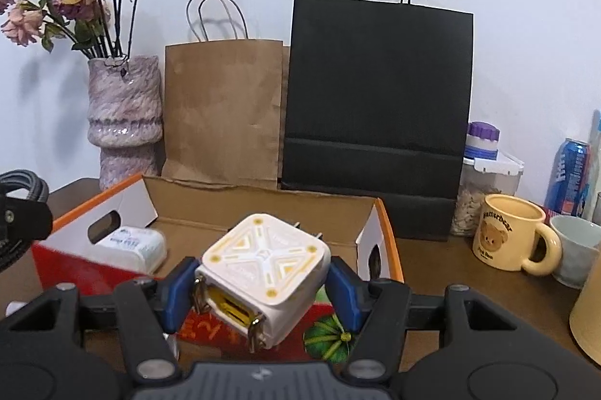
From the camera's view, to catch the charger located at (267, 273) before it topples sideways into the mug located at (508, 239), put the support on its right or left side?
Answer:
right
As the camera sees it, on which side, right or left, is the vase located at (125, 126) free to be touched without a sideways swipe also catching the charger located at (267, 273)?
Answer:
left
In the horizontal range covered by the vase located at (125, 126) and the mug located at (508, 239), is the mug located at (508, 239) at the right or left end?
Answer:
right
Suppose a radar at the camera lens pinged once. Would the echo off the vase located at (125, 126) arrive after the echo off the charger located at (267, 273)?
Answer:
yes
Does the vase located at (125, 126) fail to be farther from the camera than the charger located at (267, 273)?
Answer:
no
